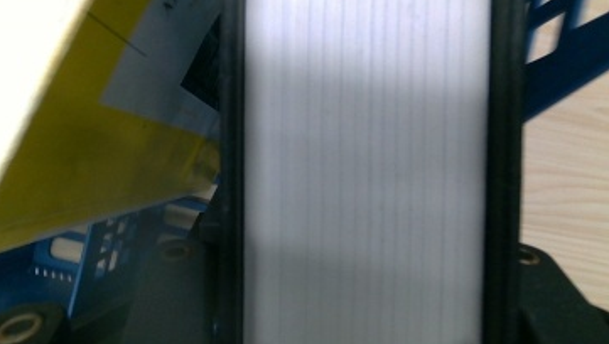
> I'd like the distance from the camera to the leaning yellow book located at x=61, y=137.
Around 8.2 centimeters.
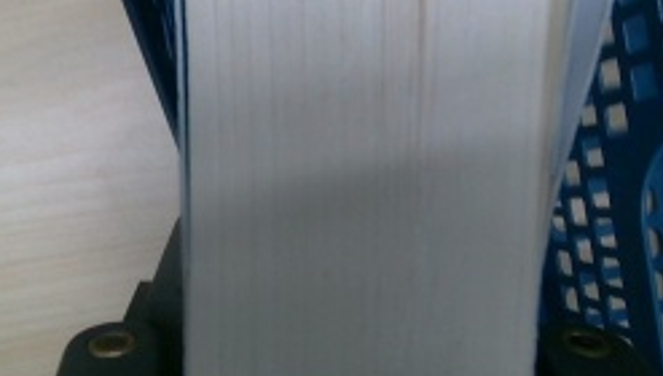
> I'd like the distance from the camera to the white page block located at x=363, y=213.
Around 7.0 centimeters.
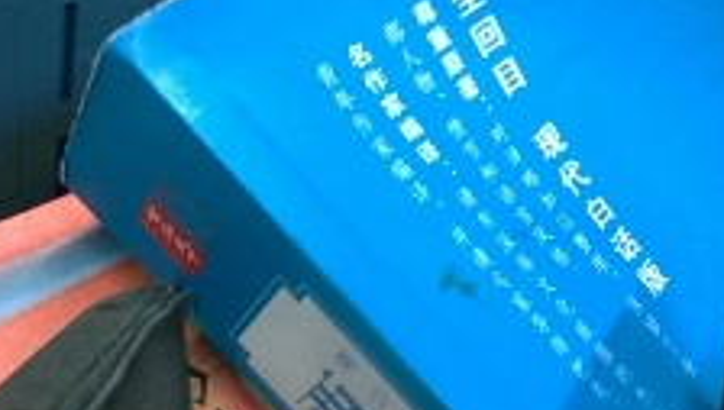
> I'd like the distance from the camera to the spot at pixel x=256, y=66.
Around 8.3 centimeters.
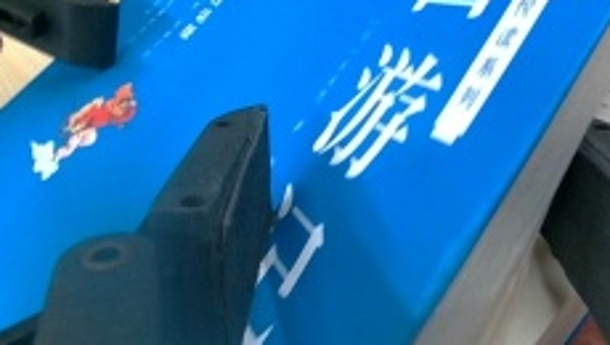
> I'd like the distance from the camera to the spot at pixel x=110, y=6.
Around 16.3 centimeters.
